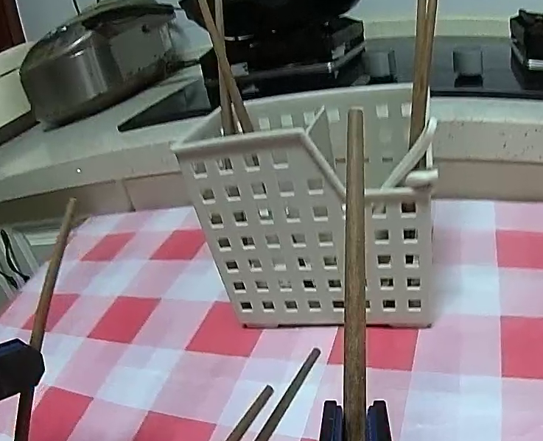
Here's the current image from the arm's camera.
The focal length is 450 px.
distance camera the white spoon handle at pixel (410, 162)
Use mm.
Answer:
approximately 231 millimetres
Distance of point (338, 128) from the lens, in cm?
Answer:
approximately 31.4 centimetres
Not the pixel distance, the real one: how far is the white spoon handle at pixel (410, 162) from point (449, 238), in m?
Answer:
approximately 0.172 metres
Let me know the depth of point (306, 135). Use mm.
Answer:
approximately 238 millimetres
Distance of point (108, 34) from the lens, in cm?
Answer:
approximately 78.5 centimetres
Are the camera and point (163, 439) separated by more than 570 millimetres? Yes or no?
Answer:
no
